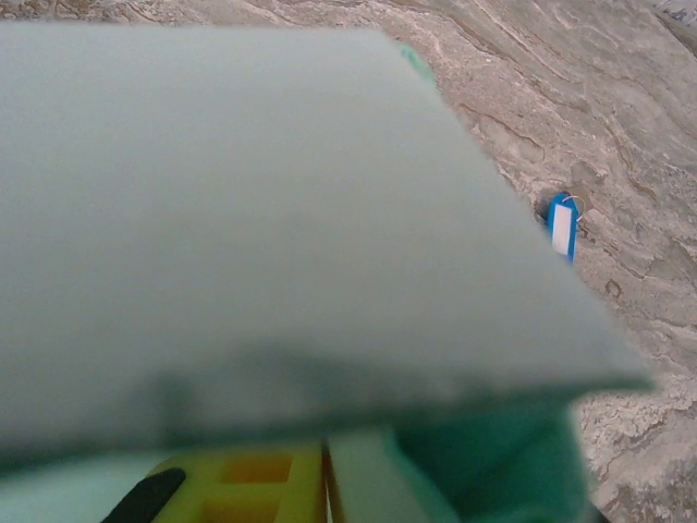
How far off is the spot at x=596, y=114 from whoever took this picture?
30.9 cm
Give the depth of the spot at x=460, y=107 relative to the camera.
25.6 cm
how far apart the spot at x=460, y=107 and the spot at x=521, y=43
8.7 cm
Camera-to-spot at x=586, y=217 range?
27.9 cm
